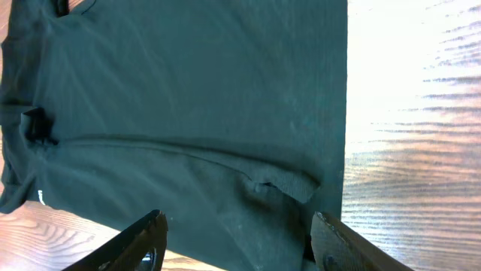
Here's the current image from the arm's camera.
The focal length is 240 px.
| the cloth near (173, 98) offset from the gripper tips along pointing direction | 7 inches. |
| the tiny white tag near (40, 192) offset from the gripper tips along pointing direction | 10 inches. |
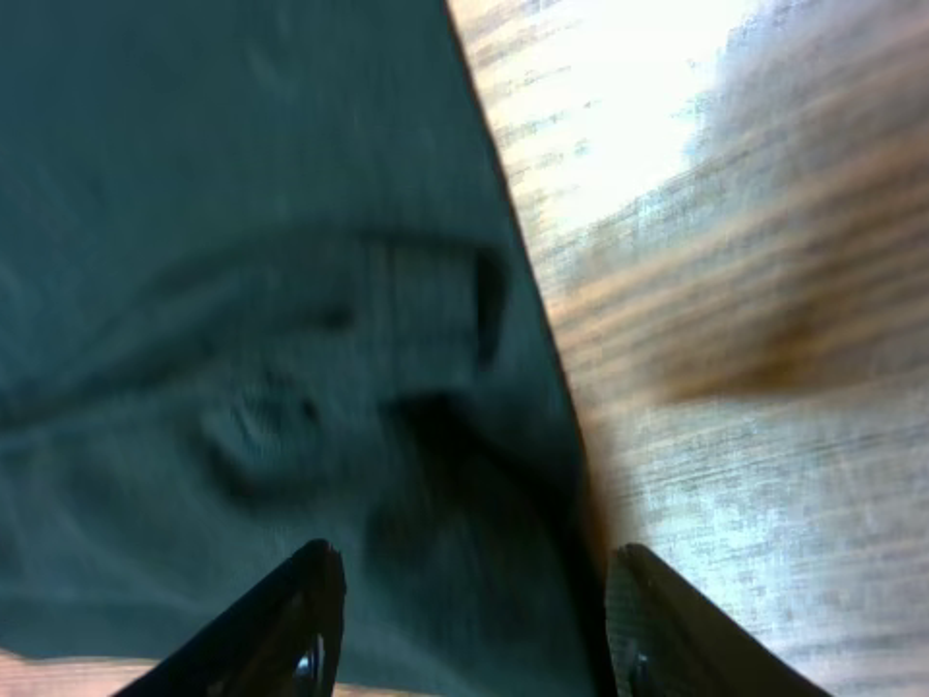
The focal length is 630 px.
| the cloth near (209, 366) offset from the gripper tips along pointing direction | 3 inches. |
